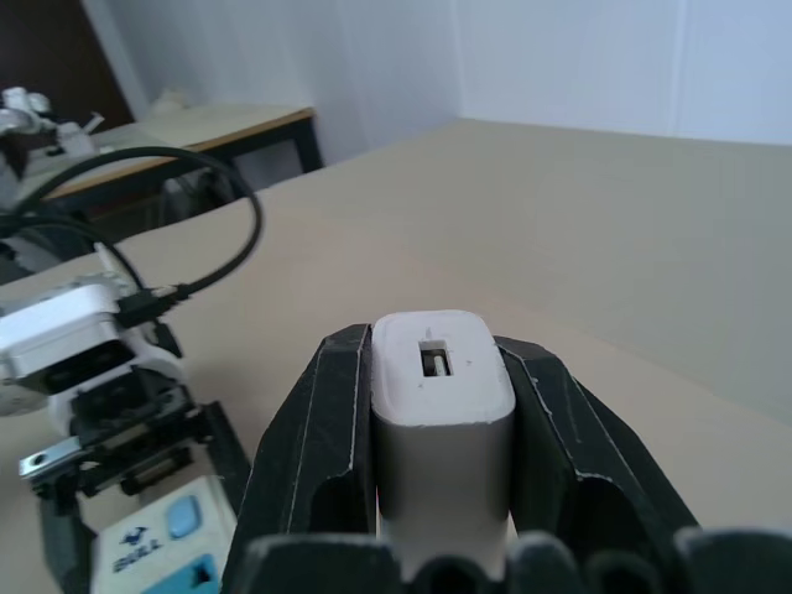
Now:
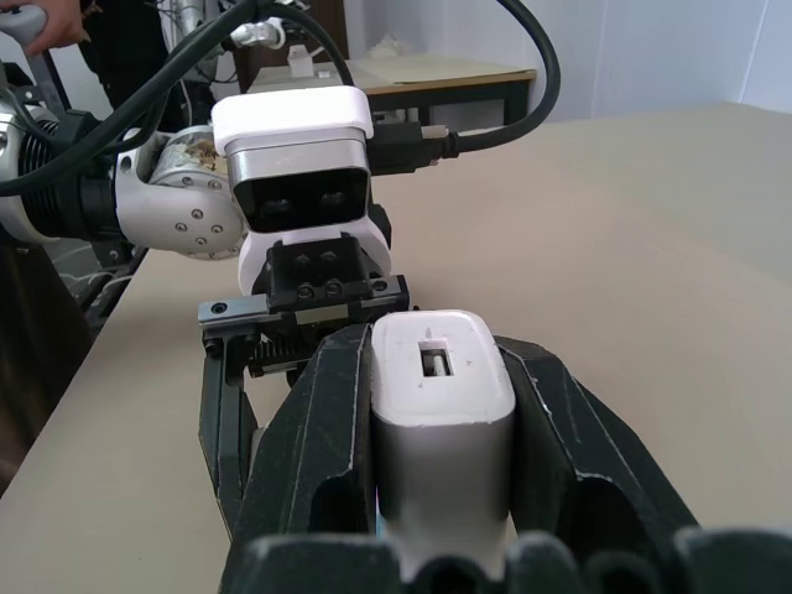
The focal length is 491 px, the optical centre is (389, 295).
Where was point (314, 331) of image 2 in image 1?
[129, 447]
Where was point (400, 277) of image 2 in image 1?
[183, 387]
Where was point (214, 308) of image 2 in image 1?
[35, 461]
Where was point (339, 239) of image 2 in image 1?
[128, 373]
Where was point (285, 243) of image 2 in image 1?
[84, 390]
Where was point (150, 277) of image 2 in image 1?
out of view
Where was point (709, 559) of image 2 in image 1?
on the gripper
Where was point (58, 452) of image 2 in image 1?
out of view
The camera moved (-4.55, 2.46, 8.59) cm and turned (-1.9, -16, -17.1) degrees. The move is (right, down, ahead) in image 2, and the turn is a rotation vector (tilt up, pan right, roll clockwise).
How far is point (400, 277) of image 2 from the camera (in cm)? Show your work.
In image 1: (183, 387)
Lens distortion: small
Without the rotation = (183, 387) rotated by (1.9, 16, 17.1) degrees = (316, 324)
Shift in x = 316 − 400 = -84 px
Pixels from centre = 316 − 389 = -73 px
Depth = (focal length × move right − pixels from centre × move ahead) ÷ shift = (491 × (-4.55) − (-73) × 8.59) ÷ (-84) = (-2234.05 − (-627.07)) ÷ (-84) = -1606.98 ÷ (-84) = 19.1 cm
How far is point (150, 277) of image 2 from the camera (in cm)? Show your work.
In image 1: out of view, so can't triangulate
Estimated depth ≈ 37.3 cm
